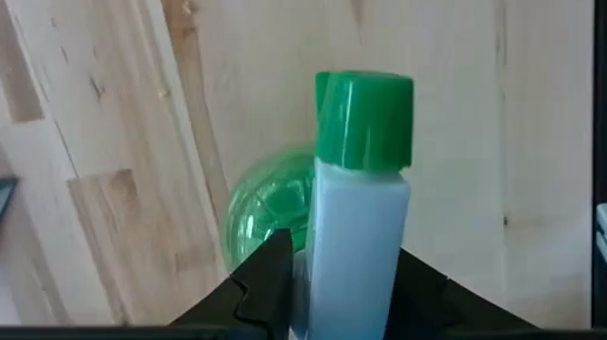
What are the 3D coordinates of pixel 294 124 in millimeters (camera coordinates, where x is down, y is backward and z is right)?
(-27, -225, -6)

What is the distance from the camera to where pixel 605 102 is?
22.2cm

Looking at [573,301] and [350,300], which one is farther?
[573,301]

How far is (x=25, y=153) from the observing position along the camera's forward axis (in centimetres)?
22.9

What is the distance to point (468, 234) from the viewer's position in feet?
0.784

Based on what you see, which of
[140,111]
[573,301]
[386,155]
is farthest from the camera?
[573,301]

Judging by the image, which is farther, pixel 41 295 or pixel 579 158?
pixel 41 295

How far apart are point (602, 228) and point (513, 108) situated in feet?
0.309

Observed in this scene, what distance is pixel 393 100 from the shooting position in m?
0.063

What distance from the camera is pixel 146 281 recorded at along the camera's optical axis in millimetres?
247

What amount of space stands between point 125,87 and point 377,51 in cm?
14.6

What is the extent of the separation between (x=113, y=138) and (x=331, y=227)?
202mm

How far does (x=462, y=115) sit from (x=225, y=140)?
0.138 m

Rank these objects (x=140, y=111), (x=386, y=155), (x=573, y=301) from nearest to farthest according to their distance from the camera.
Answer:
(x=386, y=155) < (x=140, y=111) < (x=573, y=301)

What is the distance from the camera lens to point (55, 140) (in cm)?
22.7

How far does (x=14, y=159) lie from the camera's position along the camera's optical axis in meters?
0.230

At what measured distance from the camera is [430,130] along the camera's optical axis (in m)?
0.225

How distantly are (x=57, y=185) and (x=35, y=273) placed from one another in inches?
2.64

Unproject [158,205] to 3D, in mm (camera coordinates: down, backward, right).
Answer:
(22, -236, -91)

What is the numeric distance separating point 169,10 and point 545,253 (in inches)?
10.55

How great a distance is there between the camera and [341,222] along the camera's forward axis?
0.067m

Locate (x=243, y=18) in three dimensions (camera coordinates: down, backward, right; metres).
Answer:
(-0.084, -0.212, -0.033)

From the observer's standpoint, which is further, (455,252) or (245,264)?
(455,252)
